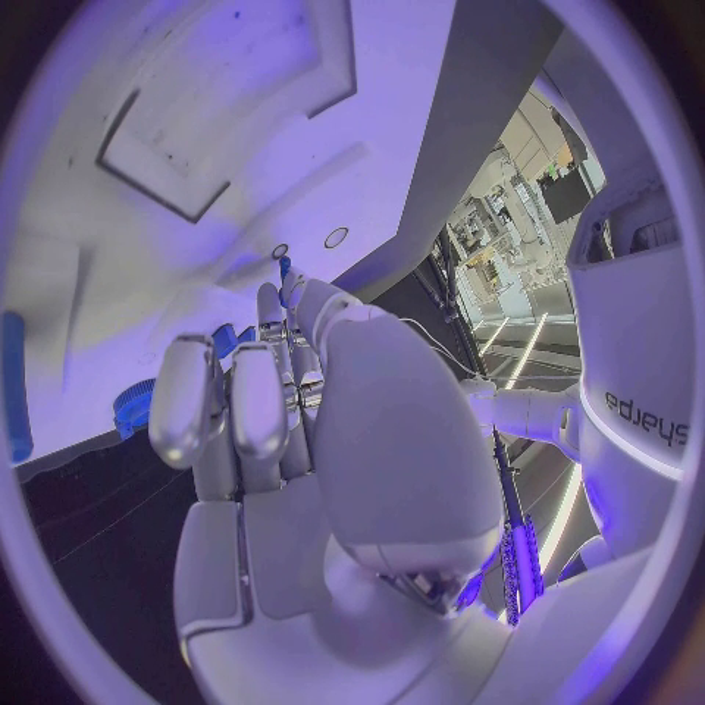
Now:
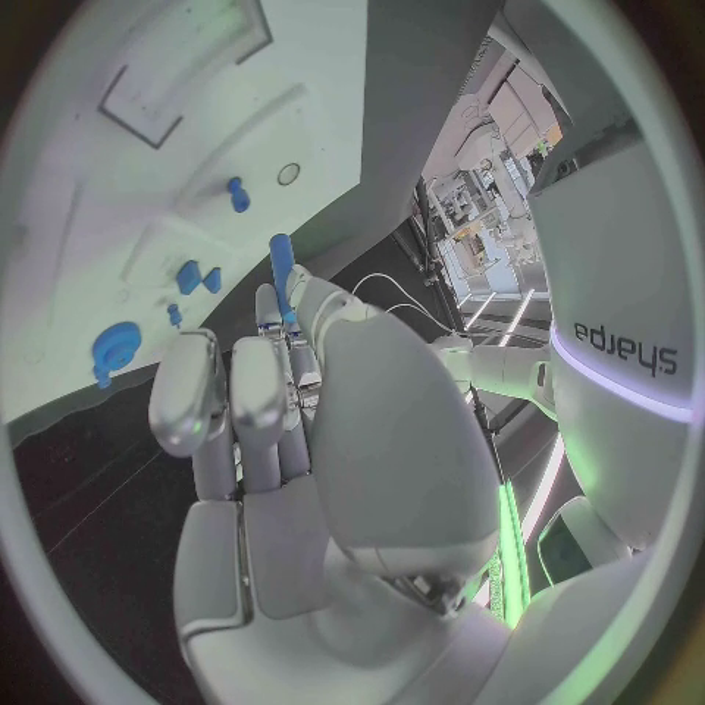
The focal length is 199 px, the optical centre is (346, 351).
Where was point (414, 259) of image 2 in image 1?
[435, 295]
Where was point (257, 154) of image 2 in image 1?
[307, 220]
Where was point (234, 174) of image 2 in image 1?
[280, 241]
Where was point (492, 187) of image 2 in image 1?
[503, 212]
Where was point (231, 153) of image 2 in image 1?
[280, 219]
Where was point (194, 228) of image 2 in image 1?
[232, 295]
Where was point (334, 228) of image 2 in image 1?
[364, 276]
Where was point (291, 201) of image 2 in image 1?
[331, 260]
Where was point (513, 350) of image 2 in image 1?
[537, 394]
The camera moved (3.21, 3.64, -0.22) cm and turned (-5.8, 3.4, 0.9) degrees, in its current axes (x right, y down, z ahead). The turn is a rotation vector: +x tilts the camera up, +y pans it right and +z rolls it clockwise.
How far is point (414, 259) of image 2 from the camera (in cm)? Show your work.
Match in image 1: (435, 295)
Lens distortion: too large to triangulate
Depth by eye ≈ 66.0 cm
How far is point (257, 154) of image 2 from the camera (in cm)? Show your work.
Match in image 1: (307, 220)
Lens distortion: too large to triangulate
Depth by eye ≈ 11.1 cm
